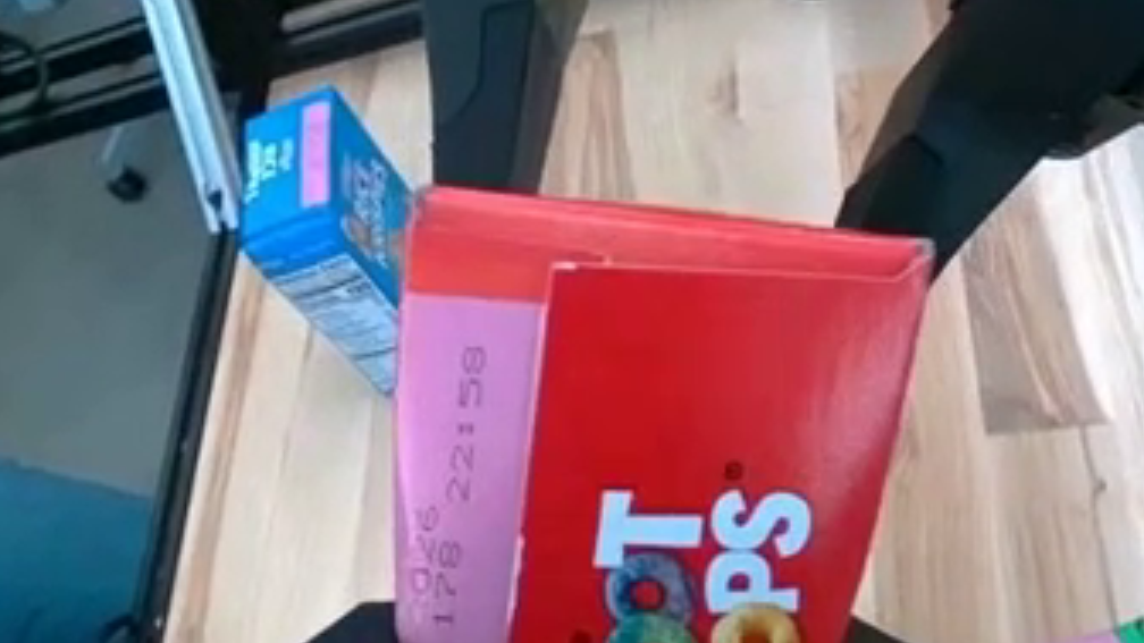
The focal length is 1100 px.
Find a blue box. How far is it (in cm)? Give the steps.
Location: (325, 209)
Endpoints: (320, 331), (331, 90)
Span in pixels = sqrt((331 - 320)^2 + (331 - 90)^2) = 241 px
Actual span: about 9.9 cm
Depth = focal length * actual span / span in pixels = 1100 * 9.9 / 241 = 45.2 cm
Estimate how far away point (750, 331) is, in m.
0.08
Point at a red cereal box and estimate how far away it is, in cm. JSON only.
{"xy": [658, 355], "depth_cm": 8.0}
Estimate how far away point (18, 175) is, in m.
2.32
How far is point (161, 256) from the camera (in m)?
2.02
